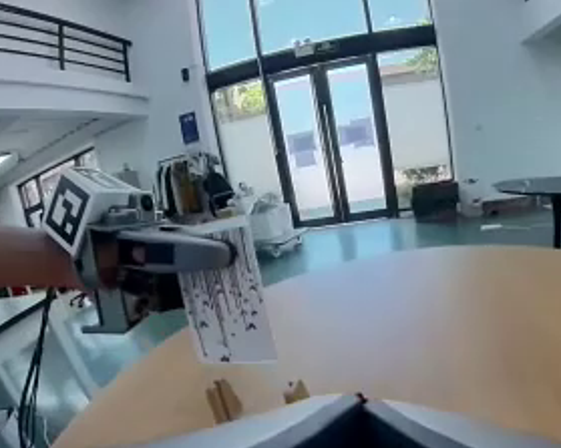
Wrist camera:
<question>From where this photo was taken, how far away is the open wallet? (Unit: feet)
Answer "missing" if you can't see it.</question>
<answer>missing</answer>
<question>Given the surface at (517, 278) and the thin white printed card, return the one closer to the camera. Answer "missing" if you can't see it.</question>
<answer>thin white printed card</answer>
